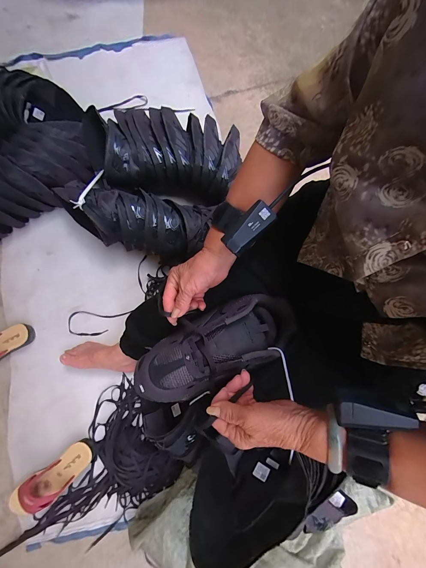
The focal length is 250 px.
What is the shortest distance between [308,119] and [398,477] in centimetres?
36.7

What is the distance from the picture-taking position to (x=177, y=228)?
27.00 inches

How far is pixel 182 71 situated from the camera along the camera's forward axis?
1090mm

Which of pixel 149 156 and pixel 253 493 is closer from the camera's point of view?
pixel 253 493

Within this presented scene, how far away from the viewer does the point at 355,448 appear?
0.255 m

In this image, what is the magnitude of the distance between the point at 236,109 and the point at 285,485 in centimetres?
115.9

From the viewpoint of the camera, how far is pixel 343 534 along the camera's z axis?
2.154 feet

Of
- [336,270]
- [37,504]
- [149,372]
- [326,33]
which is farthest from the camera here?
[326,33]

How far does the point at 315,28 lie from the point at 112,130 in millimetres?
1040

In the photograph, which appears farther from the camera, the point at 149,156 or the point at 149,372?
the point at 149,156

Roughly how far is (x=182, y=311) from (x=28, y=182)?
2.477 ft

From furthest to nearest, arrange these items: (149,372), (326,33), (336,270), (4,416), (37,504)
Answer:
(326,33) > (4,416) > (37,504) > (149,372) > (336,270)

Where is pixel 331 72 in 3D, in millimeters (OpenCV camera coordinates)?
(112, -200, 241)

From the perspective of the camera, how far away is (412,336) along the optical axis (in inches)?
11.55

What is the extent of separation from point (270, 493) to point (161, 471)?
318 millimetres

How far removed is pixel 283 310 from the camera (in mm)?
421

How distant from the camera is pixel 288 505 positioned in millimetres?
422

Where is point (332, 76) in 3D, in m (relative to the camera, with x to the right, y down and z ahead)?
(0.113, -0.195, 0.240)

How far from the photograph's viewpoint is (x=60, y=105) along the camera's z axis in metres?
0.876

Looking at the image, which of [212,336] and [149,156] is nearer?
[212,336]

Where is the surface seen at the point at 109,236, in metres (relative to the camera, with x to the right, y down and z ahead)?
(-0.295, -0.136, 0.724)

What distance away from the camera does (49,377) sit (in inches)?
28.55

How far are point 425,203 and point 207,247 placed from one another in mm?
238
